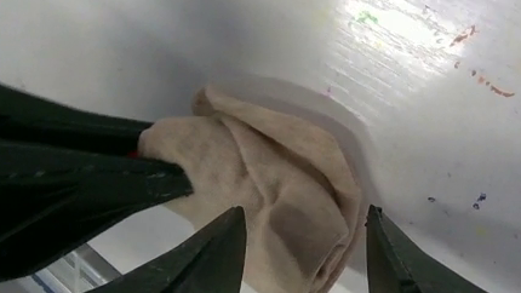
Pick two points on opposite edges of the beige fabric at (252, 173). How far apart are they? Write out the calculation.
Actual size ≈ 7.5 cm
Edges: (194, 116), (344, 262)
Apparent size = √((344 − 194)² + (262 − 116)²) = 209 px
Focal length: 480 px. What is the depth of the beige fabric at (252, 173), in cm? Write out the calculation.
Depth = focal length × actual size / apparent size = 480 × 7.5 / 209 = 17.2 cm
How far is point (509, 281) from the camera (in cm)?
15.7
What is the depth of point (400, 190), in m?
0.167
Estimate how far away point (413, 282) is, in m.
0.087
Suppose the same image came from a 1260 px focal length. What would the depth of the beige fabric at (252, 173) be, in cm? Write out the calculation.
Depth = focal length × actual size / apparent size = 1260 × 7.5 / 209 = 45.2 cm
